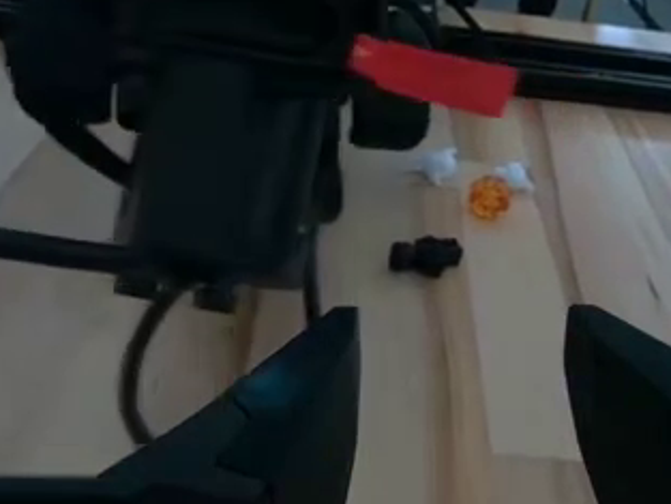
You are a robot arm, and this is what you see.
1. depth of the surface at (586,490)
Roughly 239 millimeters from the viewpoint.
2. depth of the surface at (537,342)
Roughly 293 millimeters from the viewpoint.
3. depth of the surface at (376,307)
Roughly 304 millimeters from the viewpoint.
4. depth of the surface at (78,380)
Roughly 264 millimeters from the viewpoint.
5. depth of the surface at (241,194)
Roughly 167 millimeters from the viewpoint.
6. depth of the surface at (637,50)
Roughly 525 millimeters from the viewpoint.
